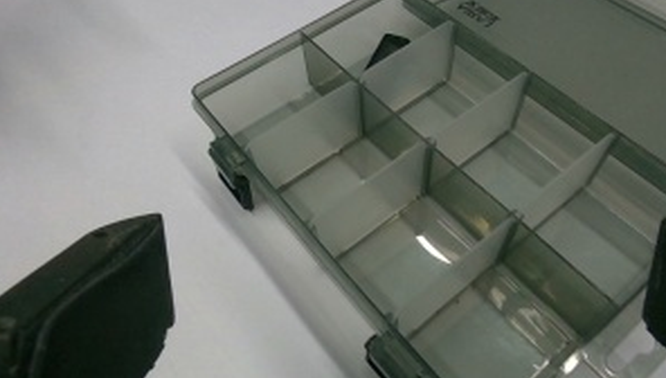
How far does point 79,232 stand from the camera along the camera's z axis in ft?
0.81

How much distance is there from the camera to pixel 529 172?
0.24 metres

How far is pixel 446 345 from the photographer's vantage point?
0.20 metres

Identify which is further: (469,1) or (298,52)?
(469,1)

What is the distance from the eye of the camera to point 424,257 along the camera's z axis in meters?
0.22

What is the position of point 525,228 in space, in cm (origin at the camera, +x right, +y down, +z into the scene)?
(7.3, 1.5, 18.0)

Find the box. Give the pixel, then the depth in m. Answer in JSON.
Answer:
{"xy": [430, 212], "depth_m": 0.232}

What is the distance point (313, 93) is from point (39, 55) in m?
0.18

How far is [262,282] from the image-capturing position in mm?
224

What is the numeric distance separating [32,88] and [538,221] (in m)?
0.30

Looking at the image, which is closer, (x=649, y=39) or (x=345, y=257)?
(x=345, y=257)

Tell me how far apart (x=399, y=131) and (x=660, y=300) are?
0.502 feet

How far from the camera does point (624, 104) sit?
10.07 inches

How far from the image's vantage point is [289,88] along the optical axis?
0.905 feet

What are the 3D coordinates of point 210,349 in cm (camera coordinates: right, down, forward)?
(-5.2, 6.9, 21.0)

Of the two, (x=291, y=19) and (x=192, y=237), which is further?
(x=291, y=19)

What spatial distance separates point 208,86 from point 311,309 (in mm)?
116

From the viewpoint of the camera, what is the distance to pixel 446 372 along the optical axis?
192 millimetres
